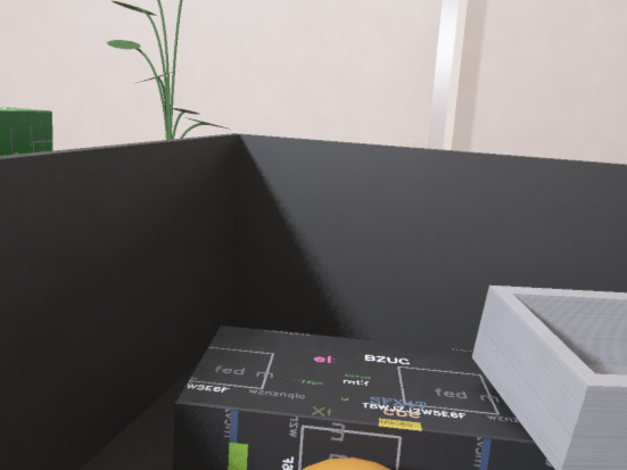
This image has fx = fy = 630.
The tray at x=615, y=406 vs the box at x=368, y=413, which is nearer the lens? Answer: tray
Let me know the depth of pixel x=517, y=176. In m, please. Answer: 0.452
What's the camera's distance to pixel x=379, y=270 (m)? Answer: 0.489
Depth estimate for pixel x=537, y=281, please. In m, please. Answer: 0.462
So which is further, pixel x=283, y=347 or pixel x=278, y=320? Answer: pixel x=278, y=320
Is the distance from the camera to pixel x=56, y=76 smaller than the distance from the camera to pixel x=516, y=401? Write 1 for yes and 0 for no. Answer: 0
